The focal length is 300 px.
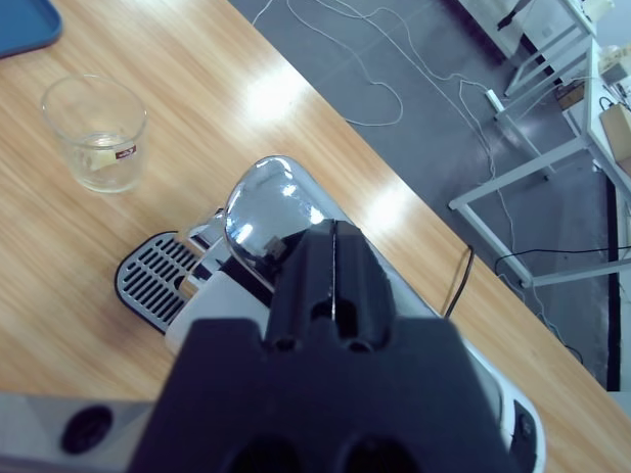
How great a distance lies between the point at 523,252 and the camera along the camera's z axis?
197.4 centimetres

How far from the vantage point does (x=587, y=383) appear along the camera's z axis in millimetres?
566

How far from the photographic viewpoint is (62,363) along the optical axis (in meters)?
0.245

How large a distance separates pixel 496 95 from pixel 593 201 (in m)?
1.471

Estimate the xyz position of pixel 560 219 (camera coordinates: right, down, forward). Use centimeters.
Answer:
(199.7, -14.2, 242.3)

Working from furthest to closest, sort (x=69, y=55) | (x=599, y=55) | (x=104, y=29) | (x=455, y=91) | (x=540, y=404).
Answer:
(x=455, y=91), (x=599, y=55), (x=540, y=404), (x=104, y=29), (x=69, y=55)

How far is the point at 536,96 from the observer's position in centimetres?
282.0

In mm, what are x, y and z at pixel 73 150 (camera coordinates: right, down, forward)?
(-192, -68, 244)

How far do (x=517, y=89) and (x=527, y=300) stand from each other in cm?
207.3

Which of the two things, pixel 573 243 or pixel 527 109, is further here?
pixel 527 109

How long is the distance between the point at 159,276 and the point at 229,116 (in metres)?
0.231

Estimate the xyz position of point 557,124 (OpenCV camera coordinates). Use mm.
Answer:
(2472, -1149, 3057)

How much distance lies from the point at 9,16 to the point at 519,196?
2646mm

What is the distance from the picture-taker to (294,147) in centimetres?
43.4

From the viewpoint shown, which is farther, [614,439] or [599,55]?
[599,55]

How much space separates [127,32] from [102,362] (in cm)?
37.9

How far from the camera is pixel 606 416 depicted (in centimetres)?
56.3

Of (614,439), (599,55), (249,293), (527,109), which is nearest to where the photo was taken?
(249,293)

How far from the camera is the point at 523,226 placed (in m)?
2.117

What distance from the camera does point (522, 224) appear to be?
2.115m

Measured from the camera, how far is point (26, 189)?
0.275 meters

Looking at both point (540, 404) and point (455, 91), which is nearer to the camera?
point (540, 404)

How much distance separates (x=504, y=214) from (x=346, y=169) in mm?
2025
